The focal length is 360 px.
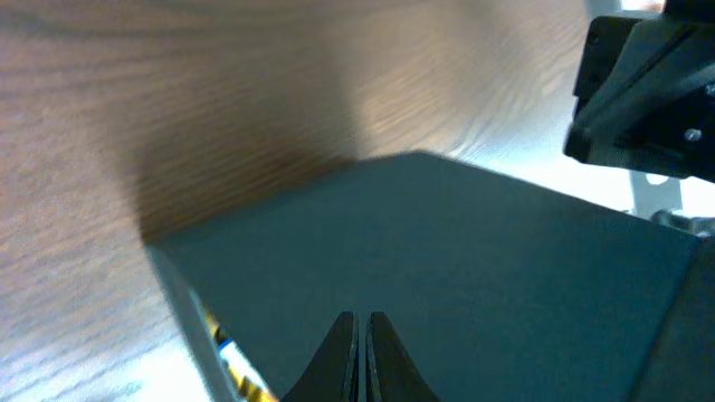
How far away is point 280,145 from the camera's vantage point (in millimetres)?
312

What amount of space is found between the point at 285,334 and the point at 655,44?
212mm

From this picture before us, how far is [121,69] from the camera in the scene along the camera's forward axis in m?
0.24

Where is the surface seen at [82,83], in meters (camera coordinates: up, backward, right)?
(0.075, -0.227, -0.176)

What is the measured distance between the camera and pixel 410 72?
41.1 cm

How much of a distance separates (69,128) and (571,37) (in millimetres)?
782

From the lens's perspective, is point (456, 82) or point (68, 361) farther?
point (456, 82)

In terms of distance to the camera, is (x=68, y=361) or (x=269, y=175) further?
(x=269, y=175)

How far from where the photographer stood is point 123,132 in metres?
0.24

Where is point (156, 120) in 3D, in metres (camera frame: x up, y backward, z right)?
(0.057, -0.253, -0.143)

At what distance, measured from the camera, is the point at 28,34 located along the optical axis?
211 millimetres

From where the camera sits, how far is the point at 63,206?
0.726 feet

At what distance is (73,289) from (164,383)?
91 millimetres

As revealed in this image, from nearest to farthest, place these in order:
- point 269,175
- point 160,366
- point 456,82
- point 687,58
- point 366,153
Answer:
point 687,58 < point 160,366 < point 269,175 < point 366,153 < point 456,82

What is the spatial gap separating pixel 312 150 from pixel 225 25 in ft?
0.40

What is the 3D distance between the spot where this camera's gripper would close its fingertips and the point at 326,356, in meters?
0.03

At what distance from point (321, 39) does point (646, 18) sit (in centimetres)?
24.5

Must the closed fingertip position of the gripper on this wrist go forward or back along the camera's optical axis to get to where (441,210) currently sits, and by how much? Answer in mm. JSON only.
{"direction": "forward", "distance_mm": 145}

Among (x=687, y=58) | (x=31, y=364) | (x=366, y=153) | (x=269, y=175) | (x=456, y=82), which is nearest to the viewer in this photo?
(x=687, y=58)

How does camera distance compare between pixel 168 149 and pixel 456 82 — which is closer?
pixel 168 149

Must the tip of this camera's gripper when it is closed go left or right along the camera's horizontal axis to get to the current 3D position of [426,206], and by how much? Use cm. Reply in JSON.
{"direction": "right", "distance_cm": 4.6}

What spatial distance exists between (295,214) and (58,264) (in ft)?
0.48

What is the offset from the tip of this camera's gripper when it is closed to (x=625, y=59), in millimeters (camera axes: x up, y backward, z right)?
(97, -66, 120)

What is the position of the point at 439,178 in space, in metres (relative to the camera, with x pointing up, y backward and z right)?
(0.017, -0.273, 0.060)

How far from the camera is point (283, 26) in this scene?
313 millimetres

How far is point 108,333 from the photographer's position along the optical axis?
9.29 inches

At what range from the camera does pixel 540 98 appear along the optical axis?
60.0cm
